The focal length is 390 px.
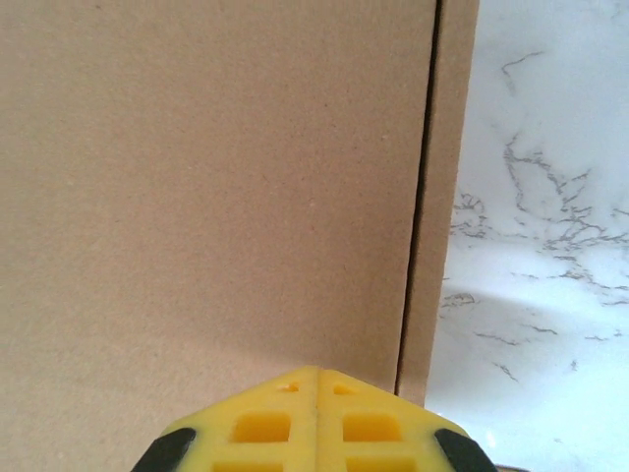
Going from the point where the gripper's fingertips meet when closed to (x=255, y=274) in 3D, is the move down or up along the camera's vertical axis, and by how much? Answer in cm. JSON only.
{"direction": "up", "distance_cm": 2.5}

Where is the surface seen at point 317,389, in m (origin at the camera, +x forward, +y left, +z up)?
(0.078, -0.001, -0.030)

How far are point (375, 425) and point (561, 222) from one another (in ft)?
0.37

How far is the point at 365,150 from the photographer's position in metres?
0.11

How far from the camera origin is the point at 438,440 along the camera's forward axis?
60mm

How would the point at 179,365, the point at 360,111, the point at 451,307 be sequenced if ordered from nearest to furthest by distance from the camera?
the point at 360,111 → the point at 179,365 → the point at 451,307

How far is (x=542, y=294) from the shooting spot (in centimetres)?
14.5

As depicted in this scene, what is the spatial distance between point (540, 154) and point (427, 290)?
0.07 meters

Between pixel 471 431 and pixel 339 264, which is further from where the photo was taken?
pixel 471 431

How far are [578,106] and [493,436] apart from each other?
12.9cm

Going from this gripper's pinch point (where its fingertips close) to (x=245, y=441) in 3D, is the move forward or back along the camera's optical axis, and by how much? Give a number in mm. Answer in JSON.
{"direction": "back", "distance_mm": 22}

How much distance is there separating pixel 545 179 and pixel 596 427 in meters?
0.10

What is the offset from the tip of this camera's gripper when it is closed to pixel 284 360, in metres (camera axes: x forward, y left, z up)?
(0.026, 0.010, -0.001)

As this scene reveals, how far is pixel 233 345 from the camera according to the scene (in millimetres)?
122

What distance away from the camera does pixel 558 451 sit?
0.15 m

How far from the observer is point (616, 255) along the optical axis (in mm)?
138

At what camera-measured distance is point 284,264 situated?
0.377 feet

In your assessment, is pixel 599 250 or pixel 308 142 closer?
pixel 308 142

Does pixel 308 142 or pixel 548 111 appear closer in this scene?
pixel 308 142

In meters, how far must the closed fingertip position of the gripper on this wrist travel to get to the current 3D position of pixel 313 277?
0.03

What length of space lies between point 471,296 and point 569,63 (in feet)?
0.29

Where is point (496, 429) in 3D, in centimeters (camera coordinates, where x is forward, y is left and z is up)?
(15.4, -7.3, -7.6)

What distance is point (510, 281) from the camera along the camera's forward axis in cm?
14.6

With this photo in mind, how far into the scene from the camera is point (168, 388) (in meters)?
0.13

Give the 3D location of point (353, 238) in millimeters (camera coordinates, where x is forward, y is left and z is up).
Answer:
(110, -11, 0)

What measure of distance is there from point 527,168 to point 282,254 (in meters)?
0.10

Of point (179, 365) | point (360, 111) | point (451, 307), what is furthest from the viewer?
point (451, 307)
